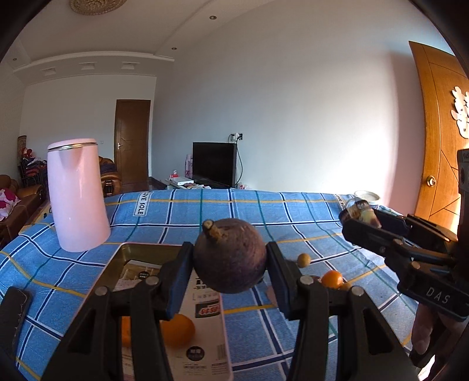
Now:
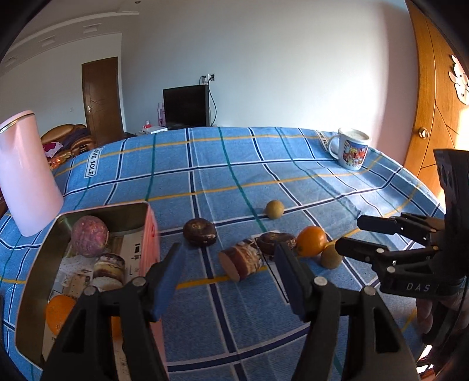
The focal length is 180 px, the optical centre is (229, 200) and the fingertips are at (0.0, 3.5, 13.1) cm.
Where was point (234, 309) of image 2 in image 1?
[279, 326]
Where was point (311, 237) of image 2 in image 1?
[331, 278]
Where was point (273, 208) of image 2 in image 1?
[302, 259]
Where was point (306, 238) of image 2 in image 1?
[328, 278]
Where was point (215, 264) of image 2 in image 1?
[262, 296]
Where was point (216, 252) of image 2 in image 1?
[263, 288]
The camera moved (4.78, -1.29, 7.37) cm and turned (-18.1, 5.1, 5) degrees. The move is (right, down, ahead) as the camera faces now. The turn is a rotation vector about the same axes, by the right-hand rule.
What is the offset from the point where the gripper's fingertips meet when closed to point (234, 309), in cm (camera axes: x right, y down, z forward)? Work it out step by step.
Same point in image 1: (279, 326)
Lens distortion: too large to triangulate
Depth ≈ 13.7 cm
Right of the camera ≈ 0.5 cm
Down from the camera ≈ 9.6 cm
From the fingertips = (right, down, depth) − fingertips = (0.5, 9.6, 13.7) − (0.0, 3.5, 13.1) = (0.5, 6.1, 0.6) cm
Would the fingertips close on that exact spot? no
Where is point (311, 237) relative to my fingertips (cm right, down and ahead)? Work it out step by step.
Same point in image 1: (331, 278)
Lens distortion: too large to triangulate
Depth ≈ 17.4 cm
Right of the camera ≈ 8.8 cm
Down from the camera ≈ 4.0 cm
From the fingertips = (right, down, depth) − fingertips = (8.8, 4.0, 17.4) − (0.0, 3.5, 13.1) = (8.8, 0.5, 4.3) cm
Would the fingertips close on that exact spot? no
